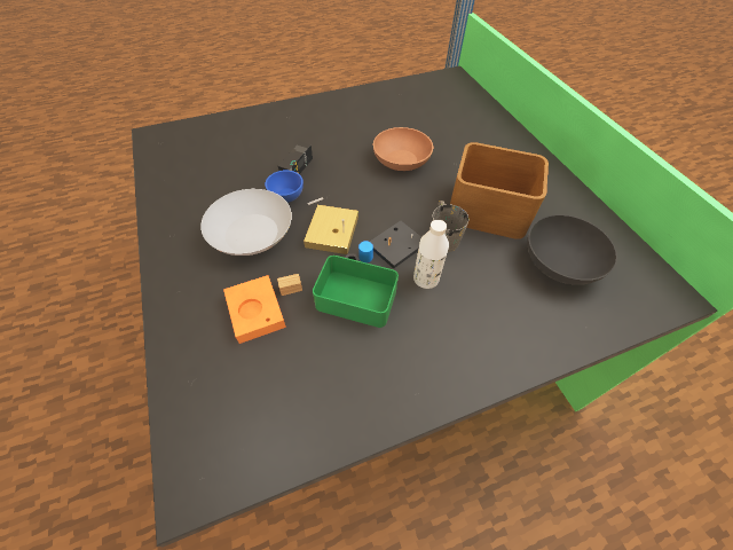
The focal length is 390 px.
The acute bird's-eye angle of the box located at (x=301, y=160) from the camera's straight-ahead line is 23 degrees.
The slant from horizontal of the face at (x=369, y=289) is 0 degrees.
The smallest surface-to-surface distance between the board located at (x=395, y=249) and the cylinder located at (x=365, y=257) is 0.011 metres.
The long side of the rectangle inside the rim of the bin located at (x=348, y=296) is 0.154 metres.
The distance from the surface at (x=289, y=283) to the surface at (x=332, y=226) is 0.193 metres.
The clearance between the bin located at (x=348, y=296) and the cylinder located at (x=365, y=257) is 0.043 metres.
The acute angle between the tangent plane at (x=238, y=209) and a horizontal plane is 43 degrees.
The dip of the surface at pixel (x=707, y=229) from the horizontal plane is 90 degrees.
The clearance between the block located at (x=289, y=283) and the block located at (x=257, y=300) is 0.013 metres.
